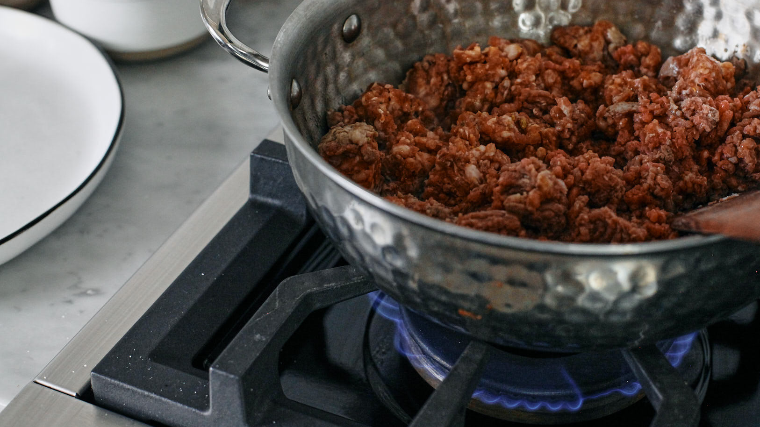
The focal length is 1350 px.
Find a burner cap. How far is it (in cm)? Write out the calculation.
Pixel: (533, 373)
Endpoints: (392, 344), (703, 393)
Span in the image = √((703 − 392)² + (393 − 344)²) = 315 px
Real span ≈ 14.1 cm
Depth = focal length × real span ÷ span in the image = 1350 × 14.1 ÷ 315 = 60.4 cm
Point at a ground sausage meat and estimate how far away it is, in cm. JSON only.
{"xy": [575, 136], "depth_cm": 66.4}
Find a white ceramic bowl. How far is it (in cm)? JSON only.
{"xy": [138, 9], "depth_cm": 76.7}
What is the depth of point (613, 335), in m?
0.542
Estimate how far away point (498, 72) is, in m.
0.684
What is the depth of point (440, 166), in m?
0.625
